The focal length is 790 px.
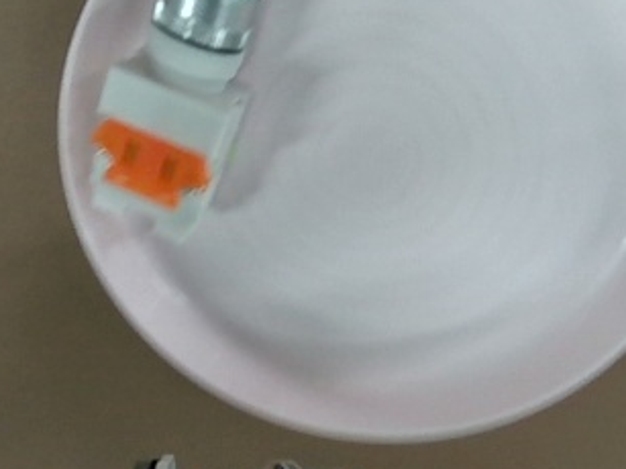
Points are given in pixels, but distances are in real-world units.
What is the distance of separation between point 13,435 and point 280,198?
16.3 centimetres

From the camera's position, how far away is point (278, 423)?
29.5 cm

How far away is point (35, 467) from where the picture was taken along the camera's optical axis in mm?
325

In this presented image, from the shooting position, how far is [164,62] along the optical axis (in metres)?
0.21

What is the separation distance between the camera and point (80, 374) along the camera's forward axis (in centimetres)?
29.9

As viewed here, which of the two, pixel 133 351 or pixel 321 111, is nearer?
pixel 321 111

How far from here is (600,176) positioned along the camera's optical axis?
0.23 meters

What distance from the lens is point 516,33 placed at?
222 mm

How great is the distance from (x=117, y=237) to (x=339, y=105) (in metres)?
0.08

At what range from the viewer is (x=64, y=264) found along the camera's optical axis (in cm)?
27.9

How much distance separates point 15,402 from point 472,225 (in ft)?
0.64

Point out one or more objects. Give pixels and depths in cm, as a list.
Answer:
- green-capped white switch [174, 96]: 21.6 cm

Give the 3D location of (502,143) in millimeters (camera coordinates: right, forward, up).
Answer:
(55, 236, 26)

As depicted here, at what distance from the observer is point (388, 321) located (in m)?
0.27

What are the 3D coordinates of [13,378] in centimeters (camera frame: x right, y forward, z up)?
(-12.1, 30.6, -5.8)

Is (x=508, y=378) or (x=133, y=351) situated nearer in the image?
(x=508, y=378)

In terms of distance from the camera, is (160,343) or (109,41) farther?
(160,343)

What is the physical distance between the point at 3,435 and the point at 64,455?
28 mm
